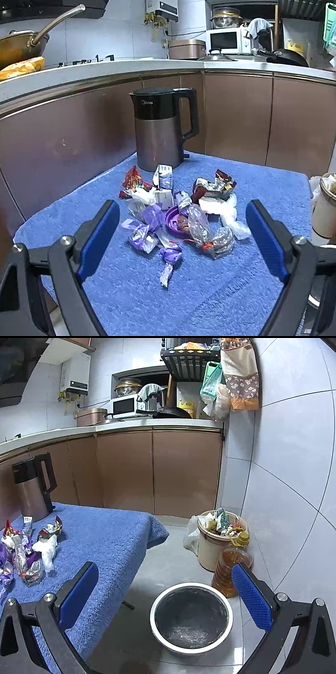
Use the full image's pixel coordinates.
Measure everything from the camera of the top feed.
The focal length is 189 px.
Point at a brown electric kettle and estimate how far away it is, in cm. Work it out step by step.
Pixel: (161, 130)
Edges: (162, 88), (171, 167)
Size in the image = √((171 − 162)² + (167 − 88)²) = 80 px
Actual size ≈ 23.6 cm
Depth = focal length × actual size / size in the image = 189 × 23.6 / 80 = 55.8 cm
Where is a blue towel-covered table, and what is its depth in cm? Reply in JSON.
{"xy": [192, 297], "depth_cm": 21.7}
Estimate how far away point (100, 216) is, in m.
0.090
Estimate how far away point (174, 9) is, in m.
1.397
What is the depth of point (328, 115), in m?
0.866
